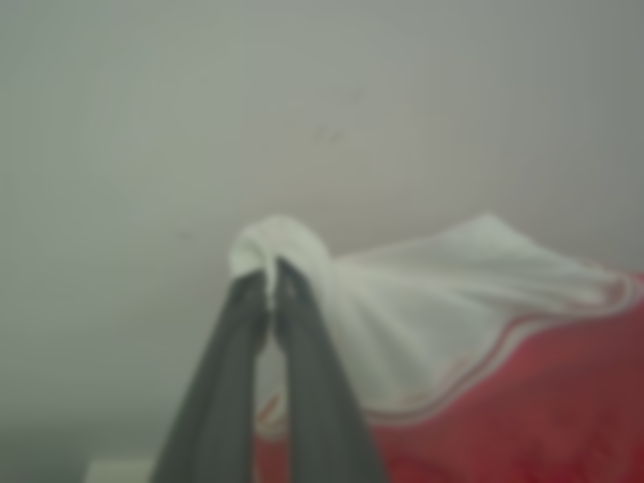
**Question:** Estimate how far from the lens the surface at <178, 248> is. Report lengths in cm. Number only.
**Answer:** 30.0

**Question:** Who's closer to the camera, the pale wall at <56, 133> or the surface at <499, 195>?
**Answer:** pale wall at <56, 133>

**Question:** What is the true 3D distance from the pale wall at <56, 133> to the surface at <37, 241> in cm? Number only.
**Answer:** 11.0

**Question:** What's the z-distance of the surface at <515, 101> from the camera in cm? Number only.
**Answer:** 27.1

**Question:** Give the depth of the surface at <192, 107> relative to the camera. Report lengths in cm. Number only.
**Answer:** 24.6

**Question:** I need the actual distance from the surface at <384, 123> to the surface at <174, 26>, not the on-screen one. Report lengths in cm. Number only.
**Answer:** 17.4

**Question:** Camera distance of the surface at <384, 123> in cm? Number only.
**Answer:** 26.7

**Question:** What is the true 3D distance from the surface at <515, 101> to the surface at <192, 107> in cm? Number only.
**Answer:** 25.6

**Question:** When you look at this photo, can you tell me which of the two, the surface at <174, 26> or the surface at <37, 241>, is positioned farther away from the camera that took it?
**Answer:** surface at <37, 241>

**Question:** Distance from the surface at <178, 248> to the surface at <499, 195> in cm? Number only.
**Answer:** 29.5

